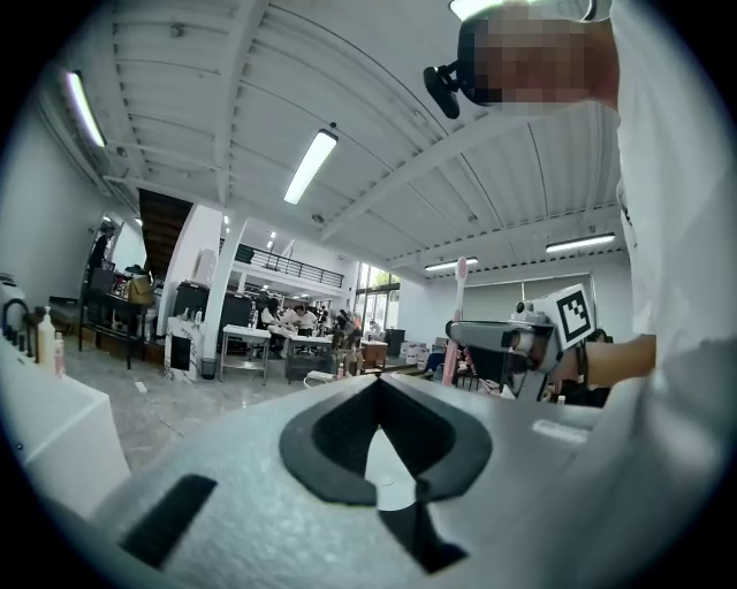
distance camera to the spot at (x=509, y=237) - 2.37 m
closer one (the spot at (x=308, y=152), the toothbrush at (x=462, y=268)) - the toothbrush at (x=462, y=268)
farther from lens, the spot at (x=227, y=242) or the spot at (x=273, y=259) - the spot at (x=273, y=259)
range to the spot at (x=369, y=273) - 5.51 m
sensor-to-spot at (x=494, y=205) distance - 1.96 m
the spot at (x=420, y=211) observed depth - 2.44 m
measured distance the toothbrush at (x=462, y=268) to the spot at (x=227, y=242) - 3.29 m
